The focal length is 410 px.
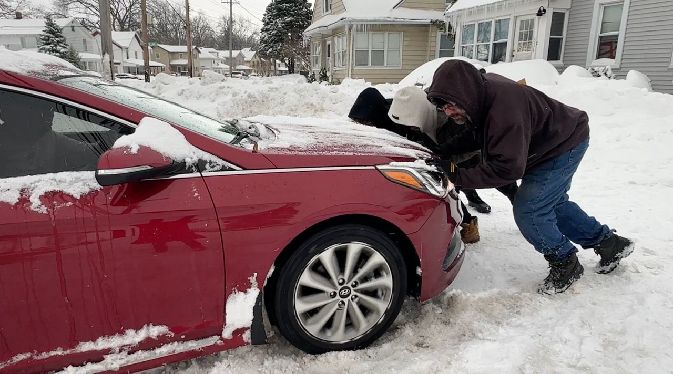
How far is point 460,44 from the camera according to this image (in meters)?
17.6

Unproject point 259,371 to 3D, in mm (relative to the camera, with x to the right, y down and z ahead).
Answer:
(-405, 969, 2166)

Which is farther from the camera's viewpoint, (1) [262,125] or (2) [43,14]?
(2) [43,14]

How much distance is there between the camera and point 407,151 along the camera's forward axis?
99.7 inches

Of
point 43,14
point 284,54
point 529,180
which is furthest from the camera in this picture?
point 43,14

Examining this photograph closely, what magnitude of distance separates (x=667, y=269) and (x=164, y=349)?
140 inches

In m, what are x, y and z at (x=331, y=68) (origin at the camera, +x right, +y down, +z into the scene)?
(-0.29, -6.97, 24.09)

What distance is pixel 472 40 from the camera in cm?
1675

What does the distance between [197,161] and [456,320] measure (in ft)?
6.00

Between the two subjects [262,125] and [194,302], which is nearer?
[194,302]

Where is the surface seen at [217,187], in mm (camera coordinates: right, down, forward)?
(-557, 1, 1934)

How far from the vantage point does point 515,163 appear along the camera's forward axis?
248cm

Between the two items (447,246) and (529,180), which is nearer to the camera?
(447,246)

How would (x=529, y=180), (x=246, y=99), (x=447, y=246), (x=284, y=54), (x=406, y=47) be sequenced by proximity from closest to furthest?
(x=447, y=246) → (x=529, y=180) → (x=246, y=99) → (x=406, y=47) → (x=284, y=54)

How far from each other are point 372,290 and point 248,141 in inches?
43.5

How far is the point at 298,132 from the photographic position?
108 inches

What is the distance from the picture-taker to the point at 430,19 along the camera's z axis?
19797 millimetres

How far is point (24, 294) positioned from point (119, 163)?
67cm

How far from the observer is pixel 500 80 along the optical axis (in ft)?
8.64

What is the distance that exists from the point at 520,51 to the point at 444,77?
13776 mm

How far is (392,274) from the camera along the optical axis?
2271mm

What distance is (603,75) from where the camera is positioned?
36.5ft

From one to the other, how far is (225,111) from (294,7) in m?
28.9
